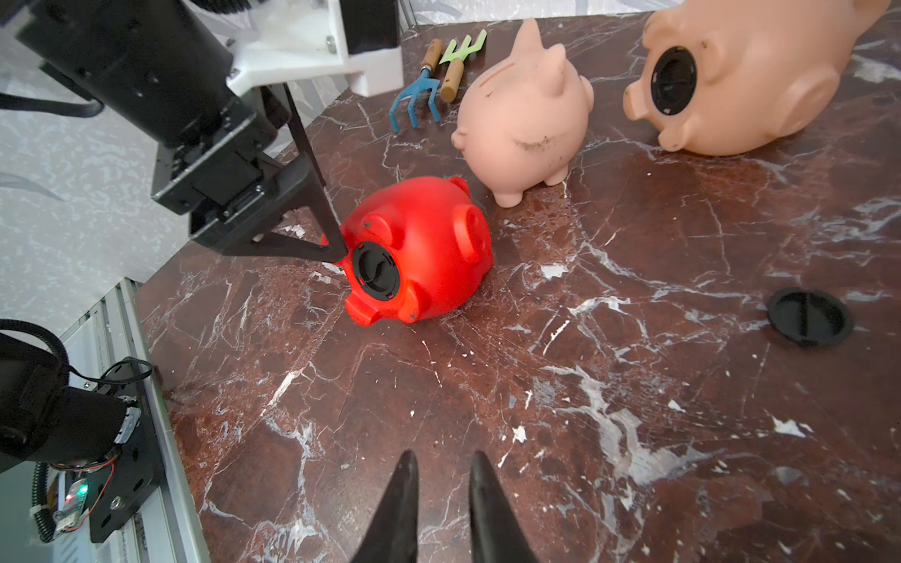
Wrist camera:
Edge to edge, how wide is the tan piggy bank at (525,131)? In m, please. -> About 0.105 m.
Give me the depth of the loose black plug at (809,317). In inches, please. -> Somewhere near 7.5 in.
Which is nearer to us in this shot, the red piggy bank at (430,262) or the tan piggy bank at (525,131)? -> It looks like the red piggy bank is nearer.
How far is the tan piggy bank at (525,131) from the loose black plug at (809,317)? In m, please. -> Roughly 0.212 m in a straight line.
